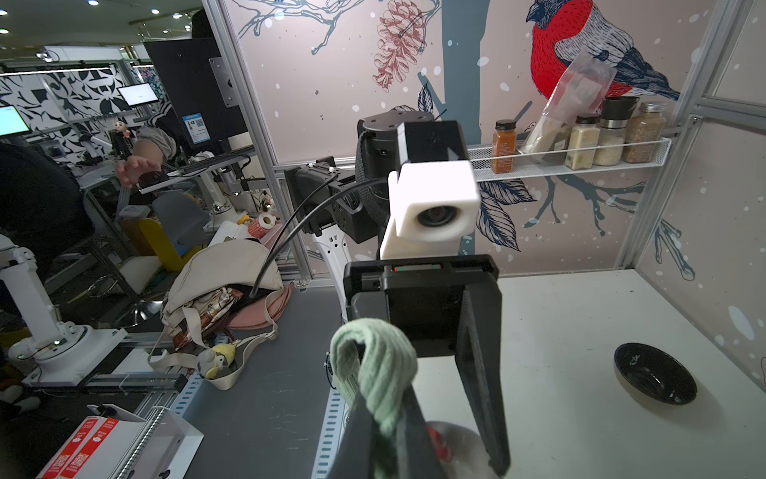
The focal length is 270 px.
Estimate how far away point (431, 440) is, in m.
0.066
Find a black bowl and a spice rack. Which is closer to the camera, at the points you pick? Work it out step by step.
Black bowl: pixel (647, 366), depth ≈ 53.4 cm
Spice rack: pixel (528, 168), depth ≈ 62.9 cm
Comparison: 53.4 < 62.9
Closer to the camera: black bowl
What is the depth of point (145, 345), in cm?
76.6
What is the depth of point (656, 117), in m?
0.559
